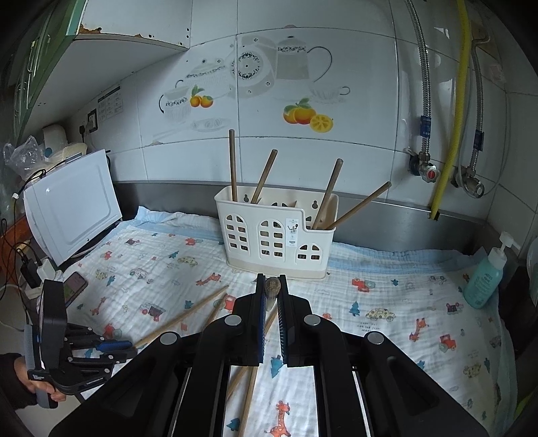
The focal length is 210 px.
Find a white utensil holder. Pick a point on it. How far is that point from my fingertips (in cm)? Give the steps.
Where the fingertips would meet: pixel (270, 285), depth ≈ 12.9 cm
White utensil holder: pixel (262, 241), depth ≈ 33.8 cm
Forward = object depth − fingertip depth = 33.8 − 12.9 = 20.9 cm
Right of the fingertips ≈ -1.1 cm
Down from the fingertips ≈ -1.5 cm
Distance = √(forward² + right² + down²) = √(20.9² + (-1.1)² + (-1.5)²) = 21.0 cm
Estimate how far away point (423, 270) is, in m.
0.348
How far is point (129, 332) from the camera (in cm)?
24.8
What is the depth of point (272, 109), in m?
0.372
